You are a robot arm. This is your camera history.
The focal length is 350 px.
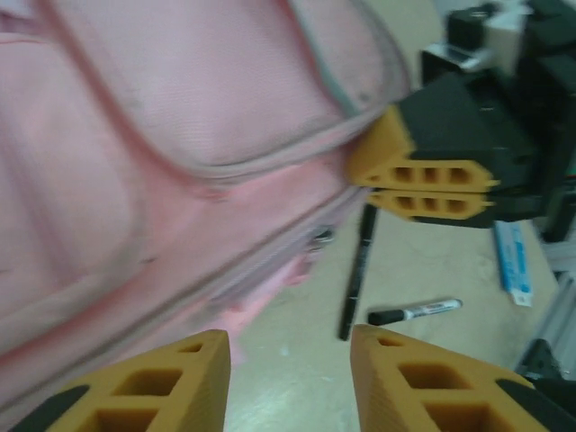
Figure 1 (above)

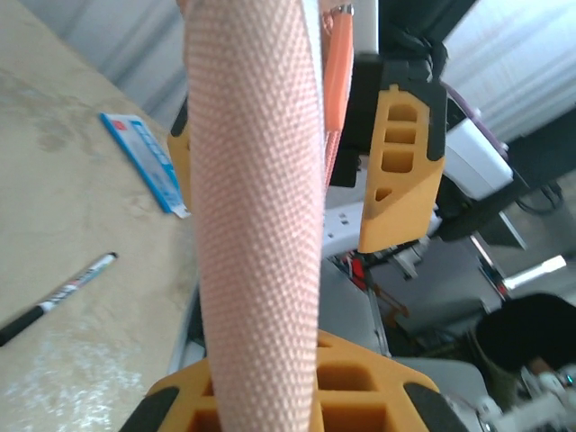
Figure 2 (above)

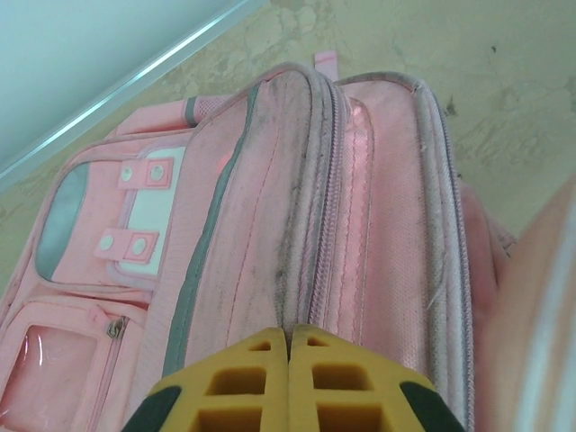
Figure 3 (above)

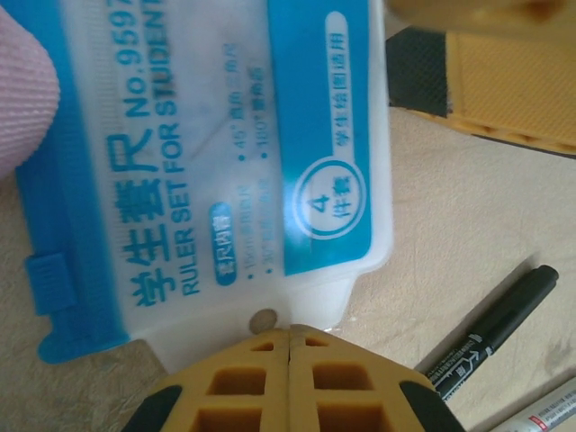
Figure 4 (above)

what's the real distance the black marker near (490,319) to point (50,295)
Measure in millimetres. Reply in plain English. The black marker near (490,319) and point (50,295) are 137 mm apart.
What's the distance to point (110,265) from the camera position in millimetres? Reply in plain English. The camera sees point (110,265) at a depth of 67 mm.
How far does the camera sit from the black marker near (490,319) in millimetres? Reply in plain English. Measured from the camera, the black marker near (490,319) is 128 mm away.
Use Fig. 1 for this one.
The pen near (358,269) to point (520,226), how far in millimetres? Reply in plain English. Measured in 3D, the distance from the pen near (358,269) to point (520,226) is 385 mm.
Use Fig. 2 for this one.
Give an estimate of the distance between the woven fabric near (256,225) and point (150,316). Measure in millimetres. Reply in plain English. From the woven fabric near (256,225) to point (150,316) it is 400 mm.
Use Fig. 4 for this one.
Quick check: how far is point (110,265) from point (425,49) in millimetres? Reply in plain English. Taking depth into account, point (110,265) and point (425,49) are 89 mm apart.
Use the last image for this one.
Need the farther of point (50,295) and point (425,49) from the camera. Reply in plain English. Checking point (50,295) against point (425,49), the farther from the camera turns out to be point (425,49).
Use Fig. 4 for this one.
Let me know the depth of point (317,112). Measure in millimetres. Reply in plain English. Point (317,112) is at a depth of 79 mm.
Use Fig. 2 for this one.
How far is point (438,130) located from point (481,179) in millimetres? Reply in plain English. The 3D distance between point (438,130) and point (481,179) comes to 352 mm.
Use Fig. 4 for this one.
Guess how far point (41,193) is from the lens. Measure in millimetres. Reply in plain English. Relative to the camera, point (41,193) sits at a depth of 61 mm.
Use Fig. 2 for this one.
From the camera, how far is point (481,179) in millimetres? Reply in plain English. From the lens, point (481,179) is about 428 mm away.
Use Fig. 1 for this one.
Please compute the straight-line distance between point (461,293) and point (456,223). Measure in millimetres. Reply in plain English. Measured point to point, point (461,293) and point (456,223) are 272 mm apart.
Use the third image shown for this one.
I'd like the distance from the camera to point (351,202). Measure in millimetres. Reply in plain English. Measured from the camera, point (351,202) is 133 mm away.
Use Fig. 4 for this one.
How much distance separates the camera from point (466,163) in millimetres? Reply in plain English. The distance from the camera to point (466,163) is 118 mm.
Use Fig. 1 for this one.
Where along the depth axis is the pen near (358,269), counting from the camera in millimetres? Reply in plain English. The camera is separated from the pen near (358,269) by 313 mm.
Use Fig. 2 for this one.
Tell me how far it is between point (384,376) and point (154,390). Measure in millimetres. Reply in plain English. The distance of point (384,376) from point (154,390) is about 42 mm.
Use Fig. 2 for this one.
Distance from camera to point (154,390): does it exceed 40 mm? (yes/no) yes
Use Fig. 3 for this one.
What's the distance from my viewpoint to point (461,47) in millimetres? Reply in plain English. The distance between the lens and point (461,47) is 392 mm.
